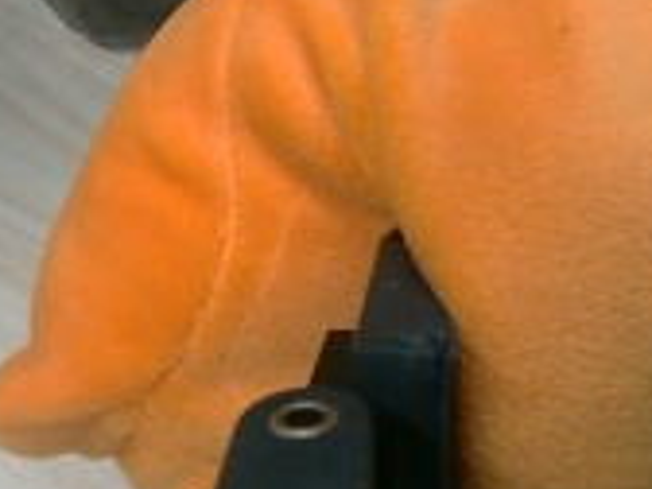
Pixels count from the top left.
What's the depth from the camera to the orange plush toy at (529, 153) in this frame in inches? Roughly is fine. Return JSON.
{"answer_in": 3}
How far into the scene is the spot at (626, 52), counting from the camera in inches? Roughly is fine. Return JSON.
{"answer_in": 3}
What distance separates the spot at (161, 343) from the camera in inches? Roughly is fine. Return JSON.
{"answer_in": 4}
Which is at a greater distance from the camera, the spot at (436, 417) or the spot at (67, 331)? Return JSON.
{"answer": "spot at (67, 331)"}
